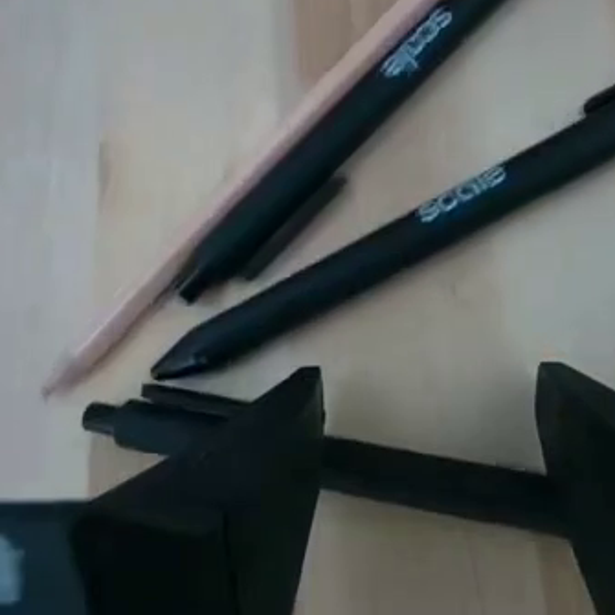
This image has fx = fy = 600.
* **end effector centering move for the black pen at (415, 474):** 0.4 cm left, 1.2 cm down
